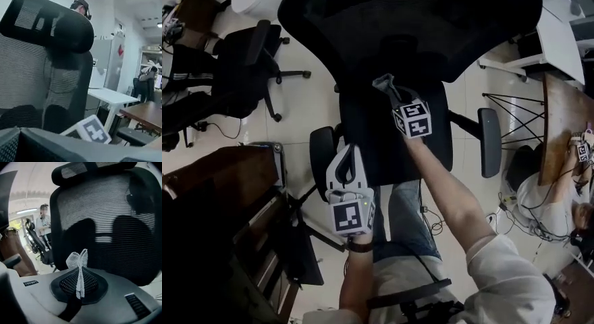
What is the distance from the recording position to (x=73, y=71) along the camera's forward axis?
0.66 metres

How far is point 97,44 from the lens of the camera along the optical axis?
2.84 m

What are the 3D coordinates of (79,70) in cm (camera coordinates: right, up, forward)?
(-1.0, 6.2, 68.2)

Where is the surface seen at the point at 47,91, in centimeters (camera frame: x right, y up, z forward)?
(-16.0, -5.6, 55.3)

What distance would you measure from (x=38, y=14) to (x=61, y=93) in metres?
0.41

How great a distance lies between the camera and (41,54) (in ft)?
1.64

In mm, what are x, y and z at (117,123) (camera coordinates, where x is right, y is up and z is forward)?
(739, -815, 2342)

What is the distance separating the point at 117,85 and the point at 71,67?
9.500 feet

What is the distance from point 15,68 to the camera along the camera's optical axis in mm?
407

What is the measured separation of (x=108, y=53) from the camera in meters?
2.72

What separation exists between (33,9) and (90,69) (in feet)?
1.59

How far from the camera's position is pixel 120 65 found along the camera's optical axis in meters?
3.23

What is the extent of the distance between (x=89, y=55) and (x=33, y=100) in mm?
439

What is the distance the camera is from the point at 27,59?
448mm

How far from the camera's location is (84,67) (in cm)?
71.0

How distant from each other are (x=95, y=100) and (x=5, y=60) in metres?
1.83

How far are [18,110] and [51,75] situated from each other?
0.24m

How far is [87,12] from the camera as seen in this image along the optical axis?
74.93 inches
